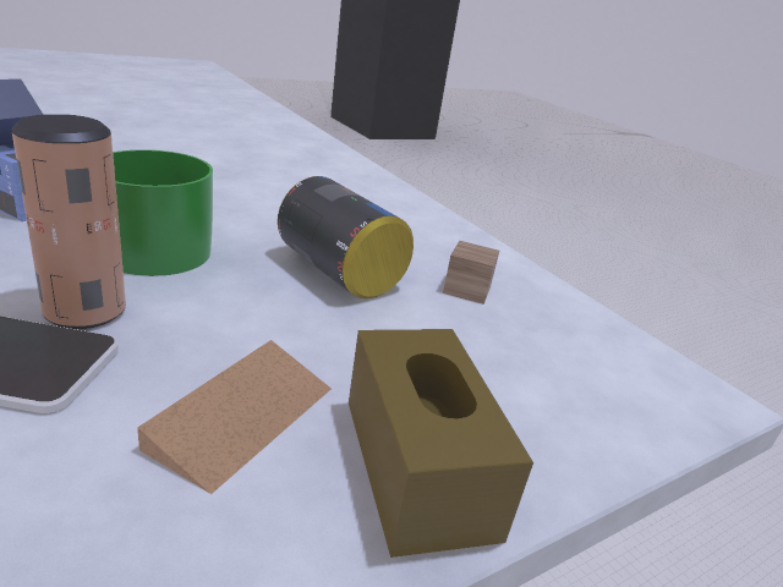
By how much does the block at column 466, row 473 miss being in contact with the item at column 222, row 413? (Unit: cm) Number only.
1.6
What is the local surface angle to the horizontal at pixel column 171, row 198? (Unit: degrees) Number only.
90
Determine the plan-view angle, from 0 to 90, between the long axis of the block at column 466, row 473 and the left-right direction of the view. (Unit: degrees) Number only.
76
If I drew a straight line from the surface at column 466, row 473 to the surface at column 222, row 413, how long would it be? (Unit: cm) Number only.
14.9
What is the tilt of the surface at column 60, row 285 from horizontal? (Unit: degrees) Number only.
90
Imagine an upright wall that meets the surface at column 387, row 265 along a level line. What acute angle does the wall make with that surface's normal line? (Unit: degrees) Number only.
90
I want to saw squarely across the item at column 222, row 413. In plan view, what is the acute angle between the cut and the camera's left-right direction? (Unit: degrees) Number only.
24
